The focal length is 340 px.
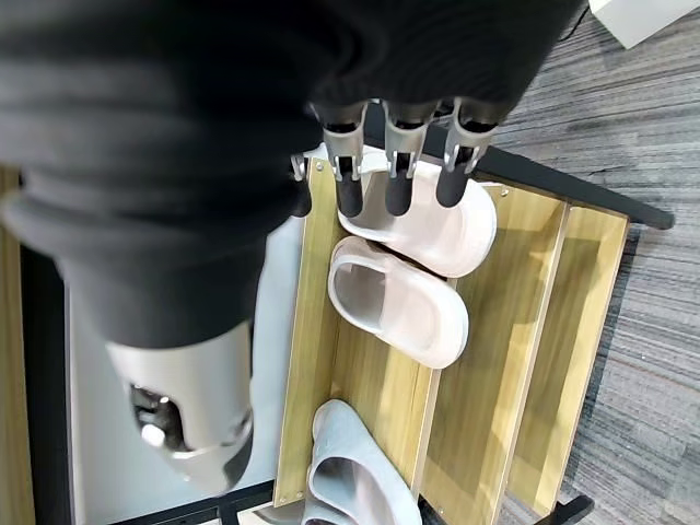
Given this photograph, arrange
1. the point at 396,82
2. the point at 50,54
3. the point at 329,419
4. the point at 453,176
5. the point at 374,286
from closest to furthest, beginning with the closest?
1. the point at 50,54
2. the point at 396,82
3. the point at 453,176
4. the point at 374,286
5. the point at 329,419

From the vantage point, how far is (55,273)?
20.9 cm

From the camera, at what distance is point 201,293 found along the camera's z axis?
4.7cm

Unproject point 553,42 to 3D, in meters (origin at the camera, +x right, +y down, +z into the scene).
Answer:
(0.041, -0.045, 0.063)

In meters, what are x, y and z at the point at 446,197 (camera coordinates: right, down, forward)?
(0.057, -0.043, 0.174)

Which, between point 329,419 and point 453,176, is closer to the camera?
point 453,176

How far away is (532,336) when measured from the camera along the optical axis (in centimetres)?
41.6

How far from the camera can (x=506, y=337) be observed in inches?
17.48

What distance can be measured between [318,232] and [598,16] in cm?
52.0

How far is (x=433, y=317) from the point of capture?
29.4 centimetres

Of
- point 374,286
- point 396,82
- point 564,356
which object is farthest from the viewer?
point 564,356

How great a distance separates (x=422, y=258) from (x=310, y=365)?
25.0 cm

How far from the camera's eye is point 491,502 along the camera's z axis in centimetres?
45.7

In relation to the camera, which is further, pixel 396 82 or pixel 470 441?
pixel 470 441

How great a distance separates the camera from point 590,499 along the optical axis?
22.64 inches

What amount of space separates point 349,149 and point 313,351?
38.3 cm

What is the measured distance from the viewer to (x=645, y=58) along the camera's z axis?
526 mm

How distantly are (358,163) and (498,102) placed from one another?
0.244 ft

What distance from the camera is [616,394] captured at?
553 millimetres

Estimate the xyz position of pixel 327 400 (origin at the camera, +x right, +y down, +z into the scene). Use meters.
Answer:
(-0.011, 0.179, 0.510)

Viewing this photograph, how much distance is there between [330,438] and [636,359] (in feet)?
1.63

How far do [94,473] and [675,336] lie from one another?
79.6 cm

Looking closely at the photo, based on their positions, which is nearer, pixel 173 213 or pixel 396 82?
pixel 173 213
